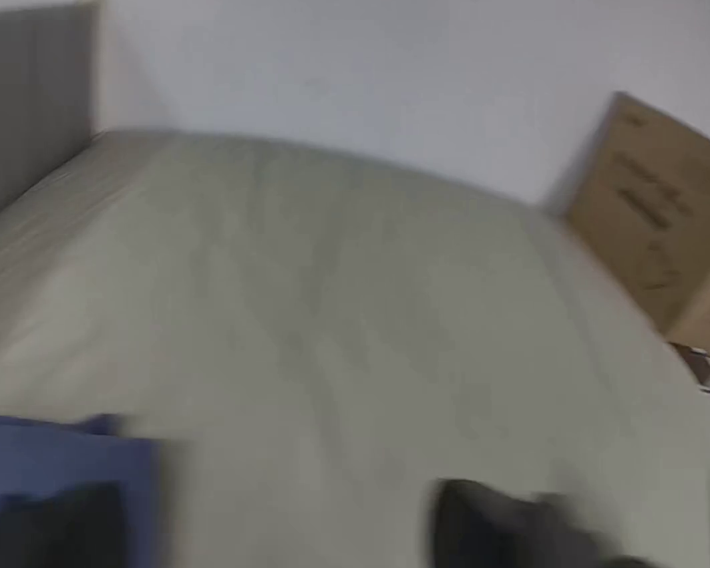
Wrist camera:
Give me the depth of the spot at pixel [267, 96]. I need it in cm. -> Roughly 91.1 cm.
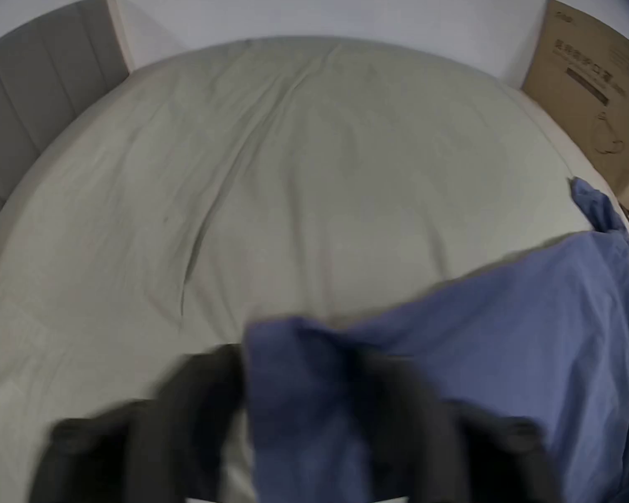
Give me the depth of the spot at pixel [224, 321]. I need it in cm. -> Roughly 10.9 cm.
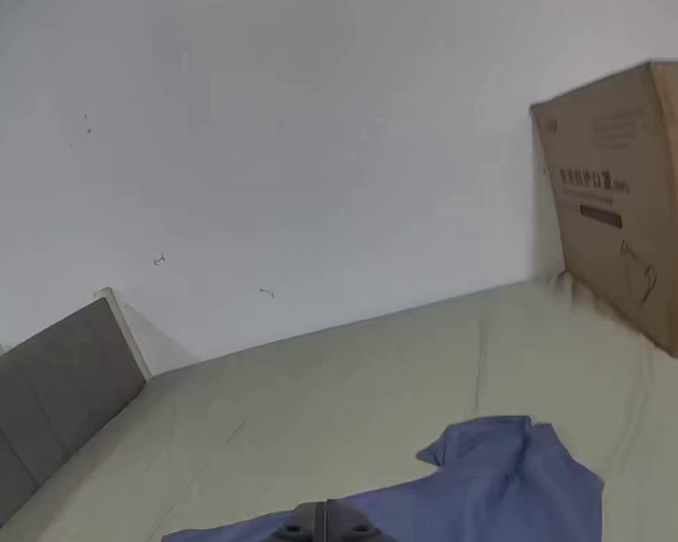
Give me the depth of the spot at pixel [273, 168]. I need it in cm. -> Roughly 117.0 cm.
